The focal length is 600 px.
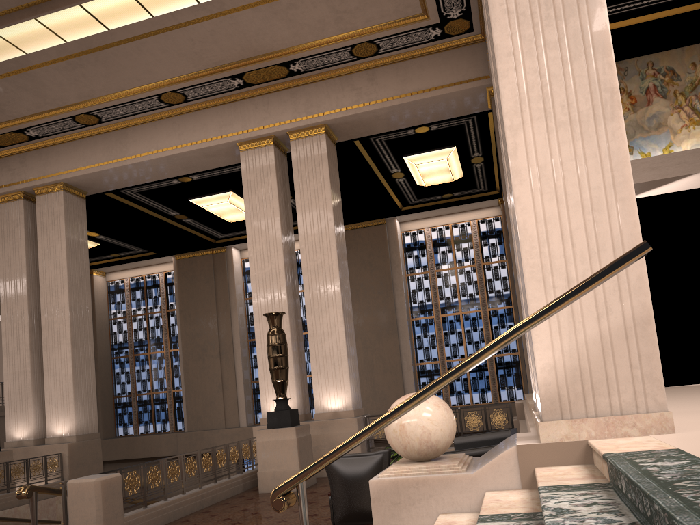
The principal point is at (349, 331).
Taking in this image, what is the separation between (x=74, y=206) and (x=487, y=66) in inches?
349

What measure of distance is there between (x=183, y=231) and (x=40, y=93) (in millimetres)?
6383

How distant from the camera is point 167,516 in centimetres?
751

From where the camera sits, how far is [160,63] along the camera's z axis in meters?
10.3

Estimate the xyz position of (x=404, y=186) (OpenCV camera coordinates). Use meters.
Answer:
(1.39, -3.73, 15.44)

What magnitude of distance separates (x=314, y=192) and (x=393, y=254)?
22.3 feet

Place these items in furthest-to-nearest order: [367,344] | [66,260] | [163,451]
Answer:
[163,451]
[367,344]
[66,260]

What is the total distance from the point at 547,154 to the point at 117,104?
32.9 feet

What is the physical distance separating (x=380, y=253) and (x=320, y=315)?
23.5ft

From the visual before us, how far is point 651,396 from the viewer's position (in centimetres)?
351

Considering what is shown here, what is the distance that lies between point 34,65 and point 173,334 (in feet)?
36.0

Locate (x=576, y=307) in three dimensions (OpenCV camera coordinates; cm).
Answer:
(137, -15, 365)

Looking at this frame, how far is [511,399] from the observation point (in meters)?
17.0

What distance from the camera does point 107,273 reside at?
20.8 meters

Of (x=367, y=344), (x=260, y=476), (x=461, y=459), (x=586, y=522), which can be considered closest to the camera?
(x=586, y=522)

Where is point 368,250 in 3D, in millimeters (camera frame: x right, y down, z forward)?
(553, -2386, 17722)

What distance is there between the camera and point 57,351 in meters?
12.4

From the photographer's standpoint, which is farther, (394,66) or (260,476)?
(394,66)

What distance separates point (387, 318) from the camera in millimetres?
17431

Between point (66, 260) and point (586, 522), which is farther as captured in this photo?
point (66, 260)

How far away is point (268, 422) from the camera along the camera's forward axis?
9.45 metres

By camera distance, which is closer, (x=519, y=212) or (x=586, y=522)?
(x=586, y=522)

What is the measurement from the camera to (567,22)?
3791 millimetres
